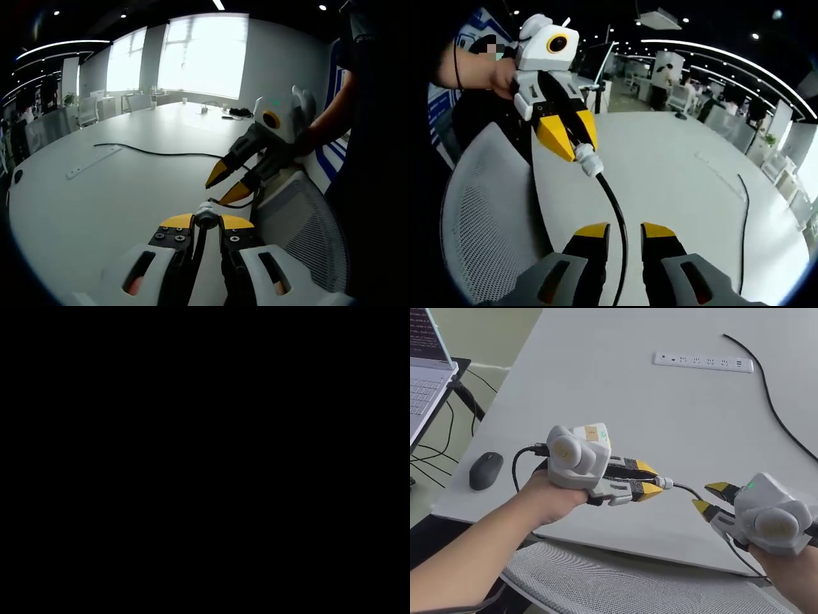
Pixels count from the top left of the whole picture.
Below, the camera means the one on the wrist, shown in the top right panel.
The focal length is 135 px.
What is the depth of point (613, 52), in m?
4.352
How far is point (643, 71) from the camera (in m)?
4.508
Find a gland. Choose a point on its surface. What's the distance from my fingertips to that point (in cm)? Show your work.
Where the fingertips would meet: at (624, 220), depth: about 12.5 cm
Gland: at (588, 159), depth: about 11.6 cm
Ahead = object depth - fingertip depth = 11.6 - 12.5 = -0.9 cm
Right of the fingertips: about -3.1 cm
Down from the fingertips: about -6.1 cm
Straight-line distance = sqrt(ahead^2 + right^2 + down^2) = sqrt((-0.9)^2 + (-3.1)^2 + (-6.1)^2) = 6.9 cm
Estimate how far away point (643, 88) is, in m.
3.770
